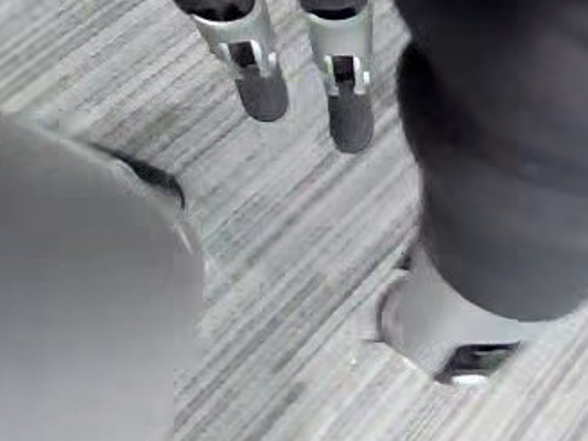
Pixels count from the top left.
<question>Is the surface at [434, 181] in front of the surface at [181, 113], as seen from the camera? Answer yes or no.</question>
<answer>Yes.</answer>
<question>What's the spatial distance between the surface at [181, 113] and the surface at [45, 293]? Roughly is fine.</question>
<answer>43 centimeters.</answer>
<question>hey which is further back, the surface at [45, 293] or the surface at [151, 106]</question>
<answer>The surface at [151, 106].</answer>
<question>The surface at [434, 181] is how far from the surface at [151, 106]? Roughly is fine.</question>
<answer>48 centimeters.</answer>
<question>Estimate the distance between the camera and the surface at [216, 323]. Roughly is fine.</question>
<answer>56 centimeters.</answer>
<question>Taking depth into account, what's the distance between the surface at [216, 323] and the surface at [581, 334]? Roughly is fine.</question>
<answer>43 centimeters.</answer>
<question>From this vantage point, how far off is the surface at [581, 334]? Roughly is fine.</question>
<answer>61 centimeters.</answer>
